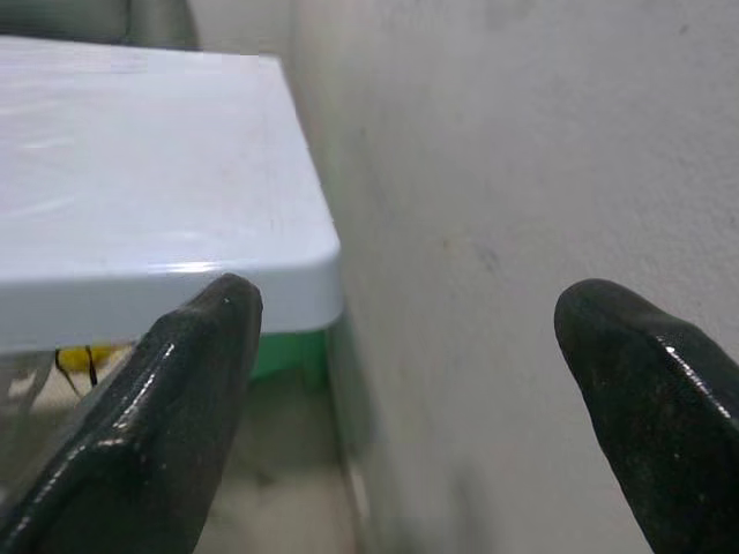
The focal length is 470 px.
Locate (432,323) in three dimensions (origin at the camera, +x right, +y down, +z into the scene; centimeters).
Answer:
(6.3, 5.6, 47.5)

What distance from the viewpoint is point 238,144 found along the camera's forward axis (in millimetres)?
421

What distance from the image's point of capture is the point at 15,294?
0.764ft

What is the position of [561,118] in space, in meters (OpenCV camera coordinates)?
(0.107, -0.084, 0.261)

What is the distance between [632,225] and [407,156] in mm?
341

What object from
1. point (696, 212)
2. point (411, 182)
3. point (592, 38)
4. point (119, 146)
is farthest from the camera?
point (411, 182)

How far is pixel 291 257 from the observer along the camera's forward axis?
10.32 inches

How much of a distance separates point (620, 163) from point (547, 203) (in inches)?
2.26

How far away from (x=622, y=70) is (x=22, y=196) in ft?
1.15

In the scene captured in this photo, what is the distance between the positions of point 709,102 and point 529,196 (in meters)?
0.12

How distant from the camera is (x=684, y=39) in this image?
18.9 centimetres

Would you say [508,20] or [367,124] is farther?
[367,124]

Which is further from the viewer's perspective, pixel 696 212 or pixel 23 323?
pixel 23 323

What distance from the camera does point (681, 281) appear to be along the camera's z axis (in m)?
0.20

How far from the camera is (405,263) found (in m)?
0.55

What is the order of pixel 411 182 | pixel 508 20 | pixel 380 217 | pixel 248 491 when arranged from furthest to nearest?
pixel 248 491, pixel 380 217, pixel 411 182, pixel 508 20

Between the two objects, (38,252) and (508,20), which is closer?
(38,252)

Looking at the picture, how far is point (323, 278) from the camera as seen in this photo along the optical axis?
10.68 inches

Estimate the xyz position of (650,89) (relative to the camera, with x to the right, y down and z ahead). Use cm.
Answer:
(12.3, -7.8, 20.4)

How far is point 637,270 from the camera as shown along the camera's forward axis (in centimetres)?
21.6

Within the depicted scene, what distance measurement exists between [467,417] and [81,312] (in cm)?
30.3

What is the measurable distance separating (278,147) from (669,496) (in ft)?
1.31

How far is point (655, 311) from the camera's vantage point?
0.08m
